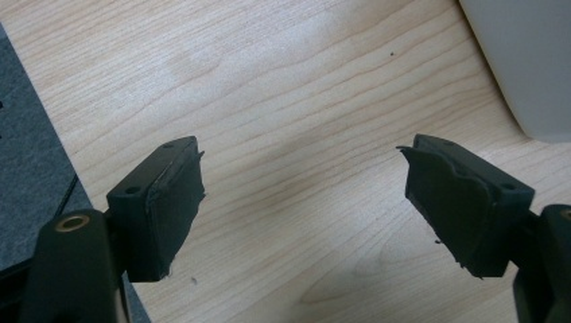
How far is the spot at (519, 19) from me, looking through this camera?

~13.4 centimeters

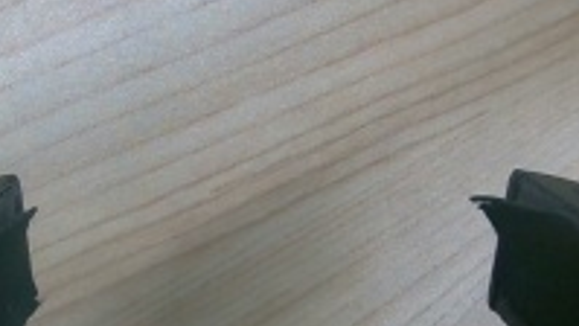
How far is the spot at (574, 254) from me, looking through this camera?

~8.9 centimeters

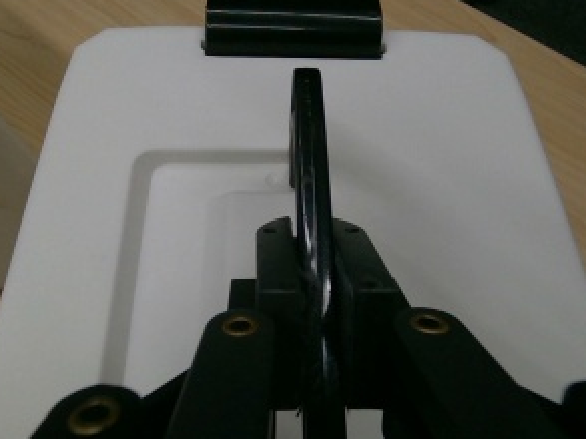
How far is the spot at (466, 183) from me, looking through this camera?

~17.6 centimeters

